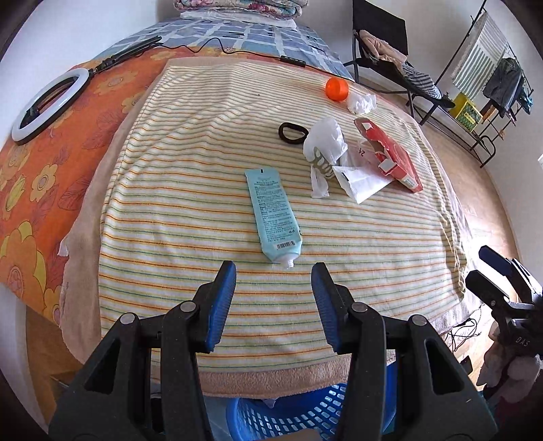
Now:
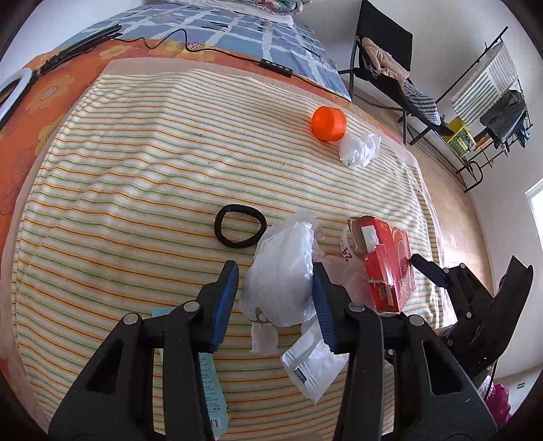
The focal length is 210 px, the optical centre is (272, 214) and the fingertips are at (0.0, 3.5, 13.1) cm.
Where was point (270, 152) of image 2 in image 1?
[302, 104]
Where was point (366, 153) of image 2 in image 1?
[365, 104]
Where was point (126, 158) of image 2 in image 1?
[214, 104]
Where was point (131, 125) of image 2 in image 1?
[210, 90]
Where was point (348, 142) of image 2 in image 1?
[351, 97]
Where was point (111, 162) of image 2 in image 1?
[202, 107]
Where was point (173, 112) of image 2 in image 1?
[237, 83]
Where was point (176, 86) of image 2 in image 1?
[233, 71]
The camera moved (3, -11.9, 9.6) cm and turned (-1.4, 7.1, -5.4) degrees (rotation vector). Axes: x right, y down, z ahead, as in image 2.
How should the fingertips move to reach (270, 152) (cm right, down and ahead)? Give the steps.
Same point in image 1: (302, 104)
Lens distortion: too large to triangulate
Estimated depth ≈ 21.2 cm
Right of the camera ≈ -0.1 cm
Down from the camera ≈ -6.4 cm
From the fingertips = (right, down, depth) − fingertips = (-0.1, -6.4, 21.2) − (0.0, 3.5, 13.1) = (-0.1, -9.9, 8.1) cm
Would the fingertips close on that exact spot? no
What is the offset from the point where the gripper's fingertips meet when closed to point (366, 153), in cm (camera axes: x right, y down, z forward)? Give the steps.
Same point in image 1: (365, 104)
Lens distortion: too large to triangulate
Estimated depth ≈ 24.2 cm
Right of the camera ≈ 12.1 cm
Down from the camera ≈ -7.7 cm
From the fingertips = (right, down, depth) − fingertips = (12.1, -7.7, 24.2) − (0.0, 3.5, 13.1) = (12.1, -11.2, 11.1) cm
Would the fingertips close on that exact spot? no
